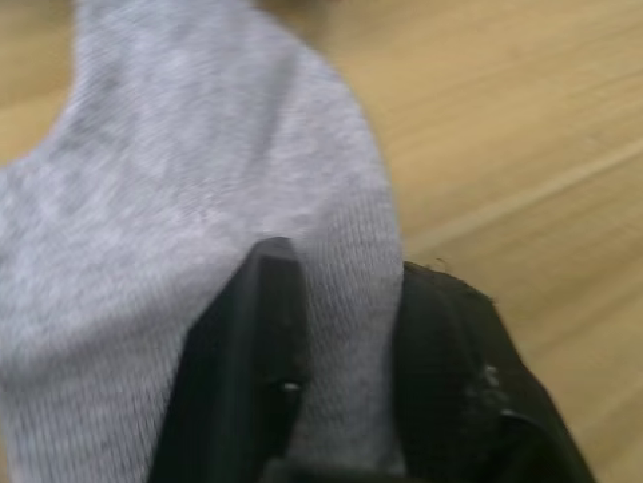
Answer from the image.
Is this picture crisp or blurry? Rather blurry
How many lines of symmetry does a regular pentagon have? Five
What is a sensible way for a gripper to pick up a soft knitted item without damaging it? Pinch a fold of the fabric gently and lift slowly so the knit doesn't snag or stretch.
how far is it the grey sock at pixel (185, 187) to point (221, 367)
Measure in metres. Tell me briefly. About 0.048 metres apart.
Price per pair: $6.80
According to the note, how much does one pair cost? One pair costs $6.80.
Say which is nearer to the lens: the grey sock at pixel (185, 187) or point (221, 367). Answer in a sentence. I'd say point (221, 367).
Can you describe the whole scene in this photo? A soft grey knitted item, which looks like a sock, lies on a light brown wood-grain surface. Two black gripper jaws reach in from the bottom edge, with some of the fabric between them.
